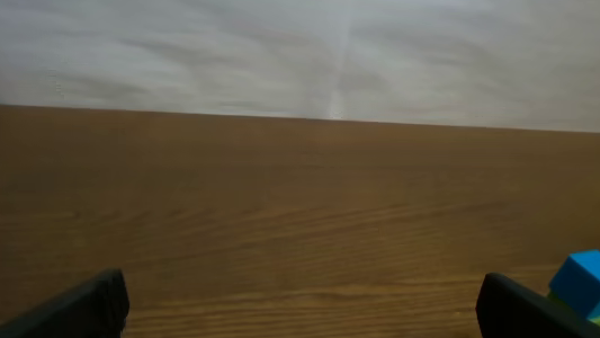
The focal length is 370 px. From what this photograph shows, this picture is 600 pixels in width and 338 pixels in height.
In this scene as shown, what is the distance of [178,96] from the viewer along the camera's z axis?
1.971 ft

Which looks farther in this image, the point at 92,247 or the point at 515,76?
the point at 515,76

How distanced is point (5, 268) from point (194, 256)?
0.497 ft

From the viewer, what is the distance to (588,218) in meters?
0.523

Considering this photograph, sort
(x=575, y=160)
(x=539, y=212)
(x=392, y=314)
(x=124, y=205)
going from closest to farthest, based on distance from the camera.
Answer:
(x=392, y=314), (x=124, y=205), (x=539, y=212), (x=575, y=160)

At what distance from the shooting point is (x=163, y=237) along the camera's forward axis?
360 mm

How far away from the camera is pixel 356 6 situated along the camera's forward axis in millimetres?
589

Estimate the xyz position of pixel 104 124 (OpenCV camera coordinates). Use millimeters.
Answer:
(-291, -66, 536)

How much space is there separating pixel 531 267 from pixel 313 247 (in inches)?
9.75

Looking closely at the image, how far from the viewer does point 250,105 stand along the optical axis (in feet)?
2.097

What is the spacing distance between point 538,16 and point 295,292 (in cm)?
69.6

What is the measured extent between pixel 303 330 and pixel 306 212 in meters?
0.157

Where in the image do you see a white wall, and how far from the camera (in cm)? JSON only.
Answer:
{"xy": [306, 24], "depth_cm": 58.7}

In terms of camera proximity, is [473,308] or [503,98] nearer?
[473,308]

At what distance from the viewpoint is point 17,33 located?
498mm

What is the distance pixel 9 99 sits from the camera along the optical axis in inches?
21.29

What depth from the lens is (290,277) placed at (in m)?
0.341

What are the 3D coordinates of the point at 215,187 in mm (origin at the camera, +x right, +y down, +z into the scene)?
(-103, 23, 446)

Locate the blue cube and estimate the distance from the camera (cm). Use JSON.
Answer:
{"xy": [591, 283], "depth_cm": 24.8}
